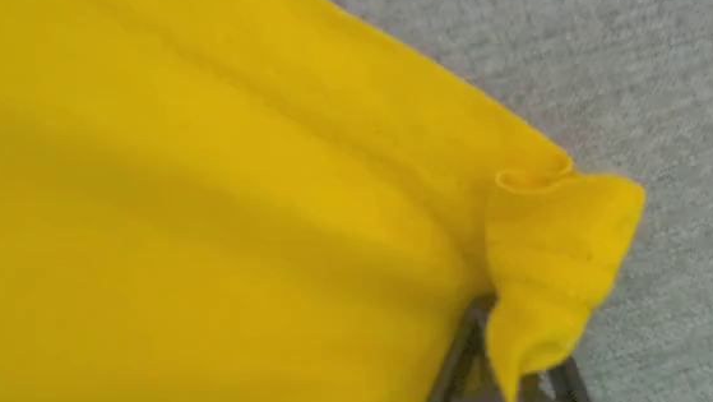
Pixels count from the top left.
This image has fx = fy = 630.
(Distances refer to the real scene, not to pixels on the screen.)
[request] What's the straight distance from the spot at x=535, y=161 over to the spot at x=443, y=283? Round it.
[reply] I'd say 2 centimeters.
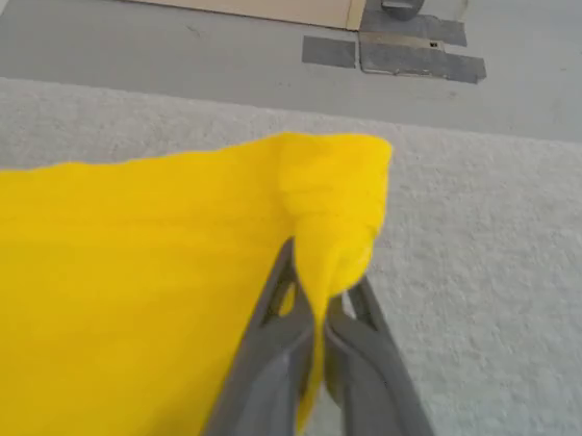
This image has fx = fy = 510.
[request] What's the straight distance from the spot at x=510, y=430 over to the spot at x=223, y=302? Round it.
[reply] I'd say 8 centimeters.
